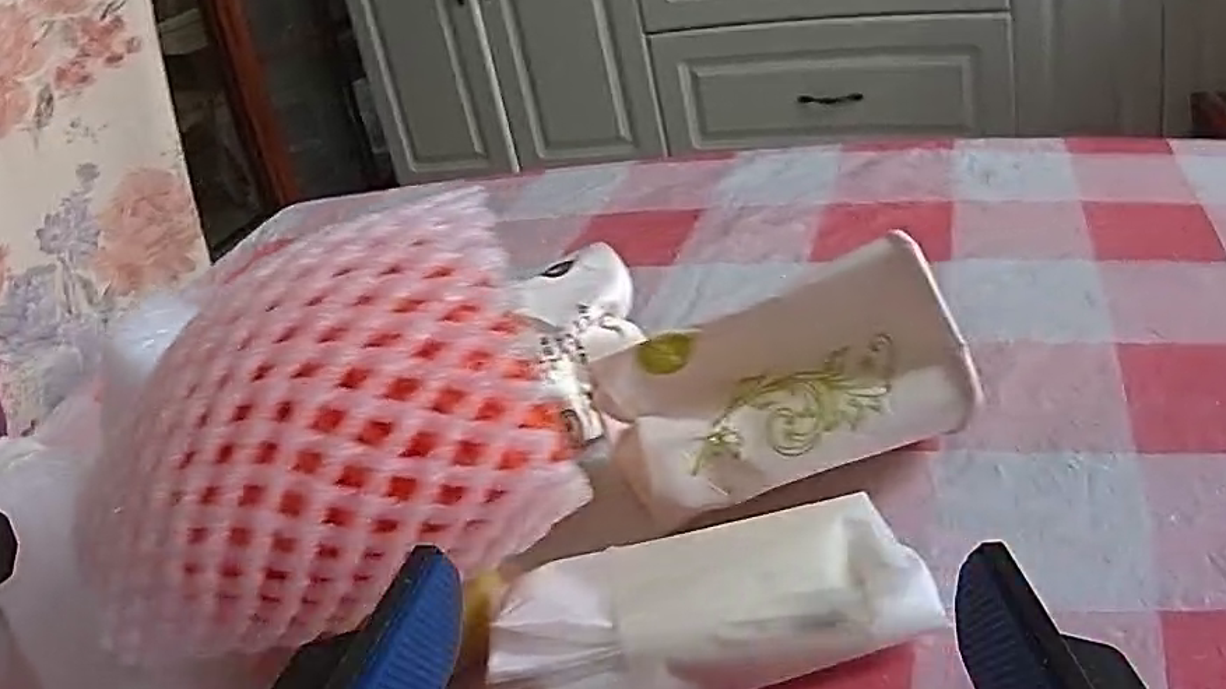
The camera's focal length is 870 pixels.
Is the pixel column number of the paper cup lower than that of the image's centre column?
no

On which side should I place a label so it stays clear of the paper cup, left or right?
left

